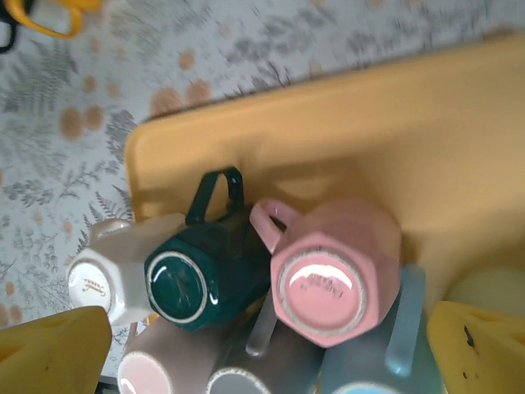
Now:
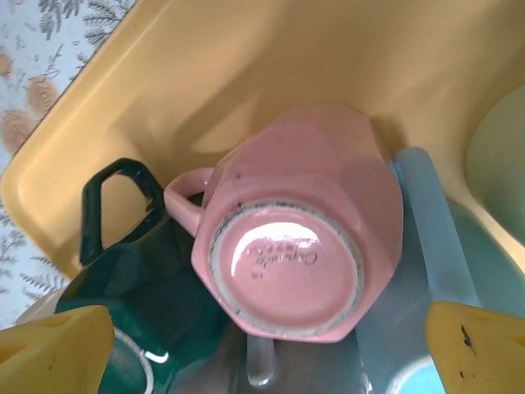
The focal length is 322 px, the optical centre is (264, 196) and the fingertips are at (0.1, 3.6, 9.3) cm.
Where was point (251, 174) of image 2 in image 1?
[332, 236]
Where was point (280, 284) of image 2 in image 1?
[313, 299]
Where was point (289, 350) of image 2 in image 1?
[277, 342]
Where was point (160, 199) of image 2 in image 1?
[239, 206]
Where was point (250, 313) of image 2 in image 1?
[287, 305]
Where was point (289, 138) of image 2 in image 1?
[357, 227]
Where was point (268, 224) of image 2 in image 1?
[328, 265]
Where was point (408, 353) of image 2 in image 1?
[357, 378]
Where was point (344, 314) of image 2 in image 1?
[339, 332]
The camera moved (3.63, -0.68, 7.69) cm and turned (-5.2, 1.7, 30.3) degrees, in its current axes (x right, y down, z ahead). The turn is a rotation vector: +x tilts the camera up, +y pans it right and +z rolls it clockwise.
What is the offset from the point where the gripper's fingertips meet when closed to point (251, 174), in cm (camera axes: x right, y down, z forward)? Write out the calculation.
Same point in image 1: (332, 236)
Lens distortion: small
Corrected for the turn = (332, 236) rotated by (5.2, -1.7, -30.3) degrees = (326, 171)
Disparity in x = 326 - 251 = 75 px
Pixels from centre = 326 - 264 = 62 px
Depth = (focal length * move right - pixels from centre * move ahead) / disparity = (322 * 3.63 - 62 * 7.69) / 75 = (1168.86 - 476.78) / 75 = 692.08 / 75 = 9.2 cm
Right of the camera = (x - centre x) * depth / focal length = (251 - 264) * 9.2 / 322 = -0.4 cm
Down from the camera = (y - centre y) * depth / focal length = (174 - 196) * 9.2 / 322 = -0.6 cm
Offset = (right, down, depth) - fingertips = (-0.4, -0.6, 9.2) - (0.1, 3.6, 9.3) = (-0.5, -4.2, -0.1) cm
Between the fingers? no
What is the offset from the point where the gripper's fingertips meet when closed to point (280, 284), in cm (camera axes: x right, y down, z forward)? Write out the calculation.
Same point in image 1: (313, 299)
Lens distortion: small
Corrected for the turn = (313, 299) rotated by (5.2, -1.7, -30.3) degrees = (339, 233)
Disparity in x = 339 - 280 = 59 px
Pixels from centre = 339 - 264 = 75 px
Depth = (focal length * move right - pixels from centre * move ahead) / disparity = (322 * 3.63 - 75 * 7.69) / 59 = (1168.86 - 576.75) / 59 = 592.11 / 59 = 10.0 cm
Right of the camera = (x - centre x) * depth / focal length = (280 - 264) * 10.0 / 322 = 0.5 cm
Down from the camera = (y - centre y) * depth / focal length = (284 - 196) * 10.0 / 322 = 2.7 cm
Offset = (right, down, depth) - fingertips = (0.5, 2.7, 10.0) - (0.1, 3.6, 9.3) = (0.4, -0.9, 0.7) cm
Between the fingers? maybe
